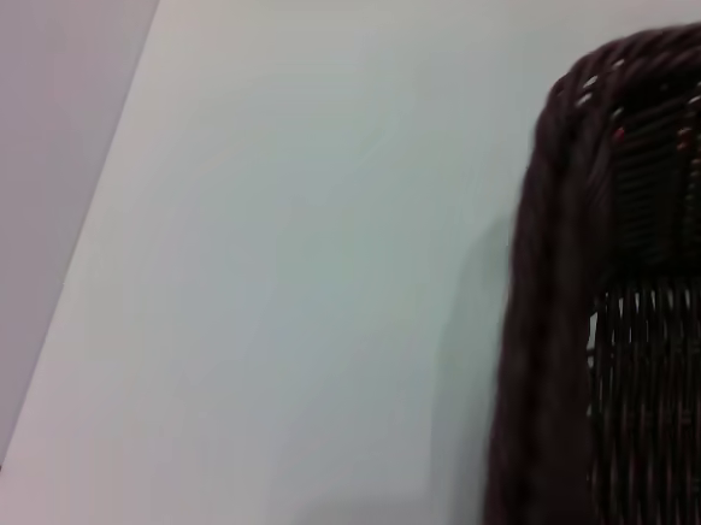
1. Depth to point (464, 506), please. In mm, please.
around 339 millimetres
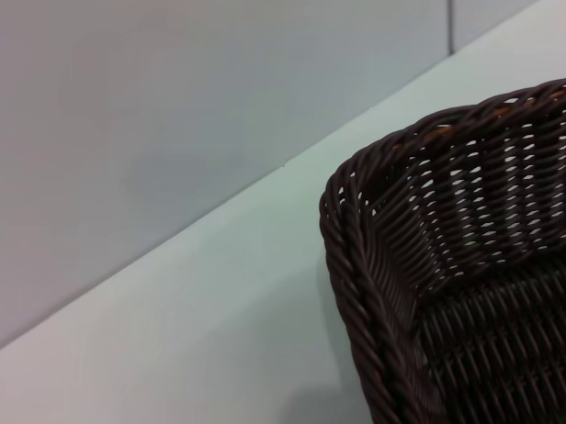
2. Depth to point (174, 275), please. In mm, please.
around 424 millimetres
